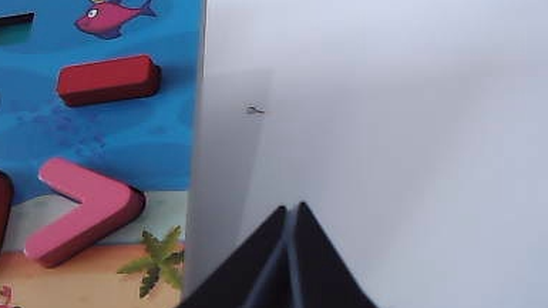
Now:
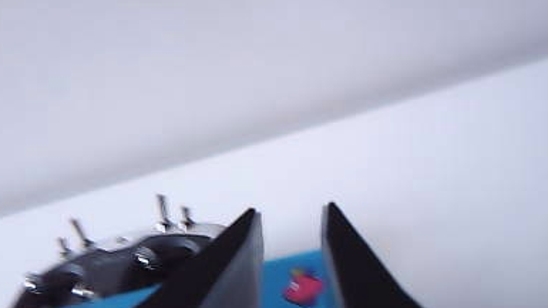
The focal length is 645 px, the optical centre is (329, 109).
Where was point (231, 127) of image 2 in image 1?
out of view
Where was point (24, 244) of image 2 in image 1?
out of view
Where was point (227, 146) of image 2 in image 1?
out of view
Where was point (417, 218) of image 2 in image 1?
out of view
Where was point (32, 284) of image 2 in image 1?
out of view
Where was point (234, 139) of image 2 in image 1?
out of view
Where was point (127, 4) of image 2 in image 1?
out of view
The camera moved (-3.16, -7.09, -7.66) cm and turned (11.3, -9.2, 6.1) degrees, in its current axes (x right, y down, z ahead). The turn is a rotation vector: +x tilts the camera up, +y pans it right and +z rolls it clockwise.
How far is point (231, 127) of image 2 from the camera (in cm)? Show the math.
In image 1: out of view, so can't triangulate
Depth by eye ≈ 67.0 cm
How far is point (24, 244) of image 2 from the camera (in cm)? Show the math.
In image 1: out of view, so can't triangulate
Depth by eye ≈ 63.7 cm
